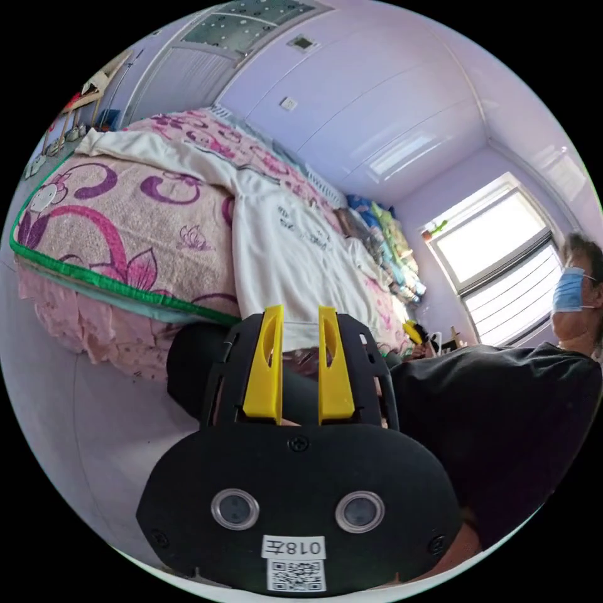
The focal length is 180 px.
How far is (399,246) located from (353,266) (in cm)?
93.8

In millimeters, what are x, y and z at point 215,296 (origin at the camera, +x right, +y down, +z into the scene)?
(-142, -15, 262)

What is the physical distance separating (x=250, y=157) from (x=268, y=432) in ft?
2.95

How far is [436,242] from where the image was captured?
4.849 ft

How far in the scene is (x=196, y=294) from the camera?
0.805 feet

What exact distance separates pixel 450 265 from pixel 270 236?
1.83m

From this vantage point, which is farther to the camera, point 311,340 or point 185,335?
point 311,340

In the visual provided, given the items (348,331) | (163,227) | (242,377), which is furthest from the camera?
(163,227)

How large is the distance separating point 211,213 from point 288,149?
1.48 meters

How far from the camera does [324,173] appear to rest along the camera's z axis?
1440 millimetres

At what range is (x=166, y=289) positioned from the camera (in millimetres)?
215

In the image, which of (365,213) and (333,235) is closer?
(333,235)

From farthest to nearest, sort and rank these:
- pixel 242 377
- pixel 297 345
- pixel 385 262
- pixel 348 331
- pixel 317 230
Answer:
pixel 385 262
pixel 317 230
pixel 297 345
pixel 348 331
pixel 242 377

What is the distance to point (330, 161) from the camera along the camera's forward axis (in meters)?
1.34

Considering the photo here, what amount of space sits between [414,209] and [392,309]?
147.1 cm

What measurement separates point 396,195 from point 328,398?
237.2 cm

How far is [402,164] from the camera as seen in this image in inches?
52.73

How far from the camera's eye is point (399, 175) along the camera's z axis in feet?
4.78

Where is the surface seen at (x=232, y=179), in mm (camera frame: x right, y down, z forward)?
(-182, -323, 359)

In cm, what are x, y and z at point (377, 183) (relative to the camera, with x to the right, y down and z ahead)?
(80.4, -134.5, 155.3)

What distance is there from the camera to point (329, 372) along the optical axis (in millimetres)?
76

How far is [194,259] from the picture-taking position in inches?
9.43

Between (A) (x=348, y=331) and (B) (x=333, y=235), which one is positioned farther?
(B) (x=333, y=235)
